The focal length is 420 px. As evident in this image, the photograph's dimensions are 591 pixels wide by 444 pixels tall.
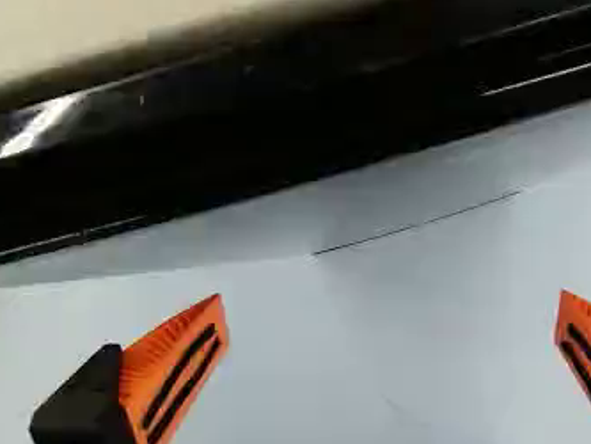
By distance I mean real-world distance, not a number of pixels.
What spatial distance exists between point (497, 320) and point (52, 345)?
0.931m

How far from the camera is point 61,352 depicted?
101.2cm

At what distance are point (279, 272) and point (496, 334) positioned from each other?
18.54 inches

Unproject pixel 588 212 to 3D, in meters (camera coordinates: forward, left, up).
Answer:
(0.790, -0.617, 0.019)

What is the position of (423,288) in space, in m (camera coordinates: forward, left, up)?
(0.852, -0.266, -0.141)

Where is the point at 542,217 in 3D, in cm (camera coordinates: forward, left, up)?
(81.0, -51.9, 0.8)

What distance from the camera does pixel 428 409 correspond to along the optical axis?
0.832 meters

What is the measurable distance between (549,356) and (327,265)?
49.8cm

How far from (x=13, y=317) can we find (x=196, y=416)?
446 mm

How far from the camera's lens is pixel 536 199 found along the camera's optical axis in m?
0.820

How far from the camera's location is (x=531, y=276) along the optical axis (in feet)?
2.646

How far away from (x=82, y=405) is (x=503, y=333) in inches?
33.58

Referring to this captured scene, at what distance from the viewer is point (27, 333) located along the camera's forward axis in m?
1.032

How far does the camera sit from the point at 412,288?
2.813 ft

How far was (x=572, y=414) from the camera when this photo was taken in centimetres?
76.8

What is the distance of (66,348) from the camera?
1.010 meters

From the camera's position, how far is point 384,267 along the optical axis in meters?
0.874

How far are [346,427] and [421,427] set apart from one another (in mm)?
151
